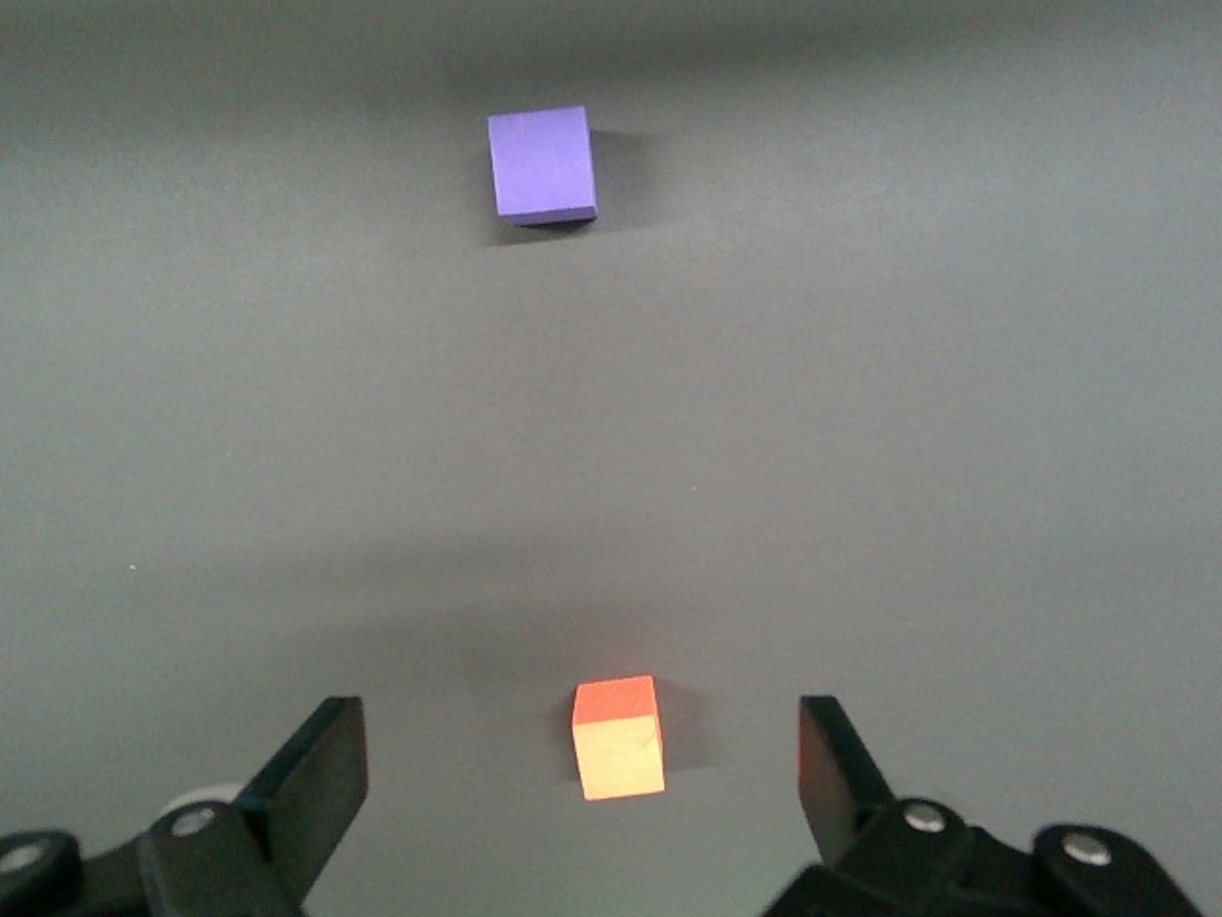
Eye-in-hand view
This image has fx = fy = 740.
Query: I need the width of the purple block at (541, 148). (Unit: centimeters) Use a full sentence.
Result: The width across the purple block at (541, 148) works out to 6.1 cm.
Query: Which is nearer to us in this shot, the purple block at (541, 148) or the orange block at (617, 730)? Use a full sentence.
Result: The nearer to the camera, of the purple block at (541, 148) and the orange block at (617, 730), is the purple block.
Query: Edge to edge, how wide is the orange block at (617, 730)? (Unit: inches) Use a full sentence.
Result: The span of the orange block at (617, 730) from edge to edge is 2.4 in.
